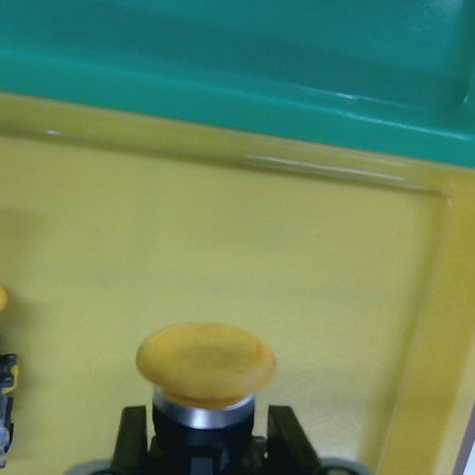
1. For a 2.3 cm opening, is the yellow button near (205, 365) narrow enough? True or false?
false
